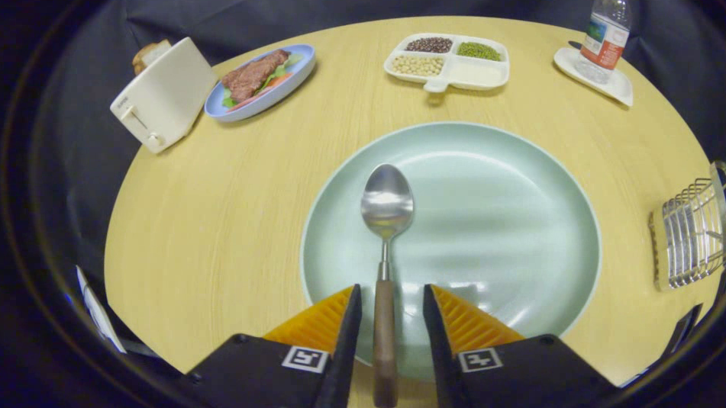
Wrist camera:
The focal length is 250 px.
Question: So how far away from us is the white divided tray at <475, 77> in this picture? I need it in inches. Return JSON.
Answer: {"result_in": 8.6}

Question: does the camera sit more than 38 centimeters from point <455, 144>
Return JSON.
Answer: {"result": false}

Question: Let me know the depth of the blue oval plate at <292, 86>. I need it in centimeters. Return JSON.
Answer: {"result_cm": 27.2}

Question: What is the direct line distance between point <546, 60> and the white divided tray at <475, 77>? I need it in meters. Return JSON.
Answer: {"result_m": 0.180}

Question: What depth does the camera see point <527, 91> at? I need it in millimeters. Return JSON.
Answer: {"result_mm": 208}

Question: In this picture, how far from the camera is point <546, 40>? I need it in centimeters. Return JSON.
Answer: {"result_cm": 26.8}

